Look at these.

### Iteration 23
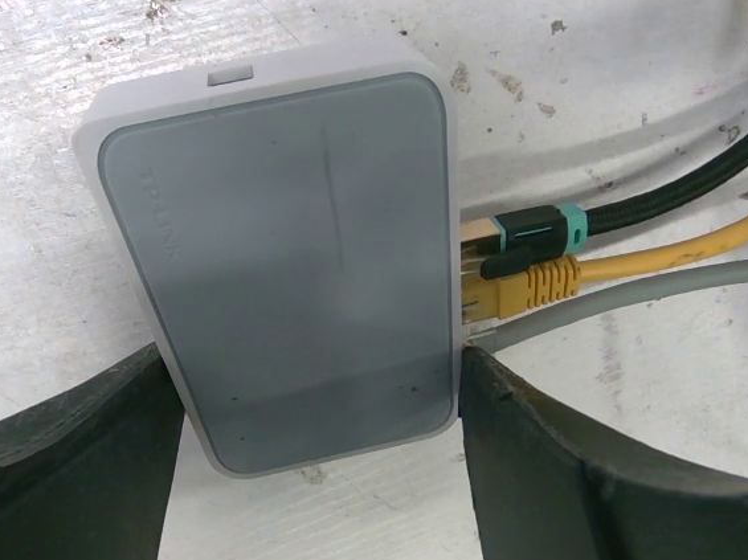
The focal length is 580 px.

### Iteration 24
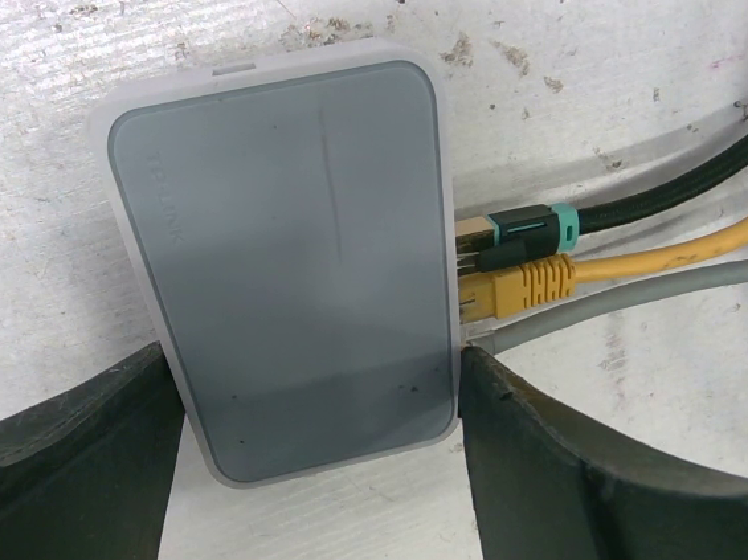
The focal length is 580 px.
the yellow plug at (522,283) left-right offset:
right: 5.1 centimetres
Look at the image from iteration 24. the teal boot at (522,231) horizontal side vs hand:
right
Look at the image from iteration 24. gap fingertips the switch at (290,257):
3.8 centimetres
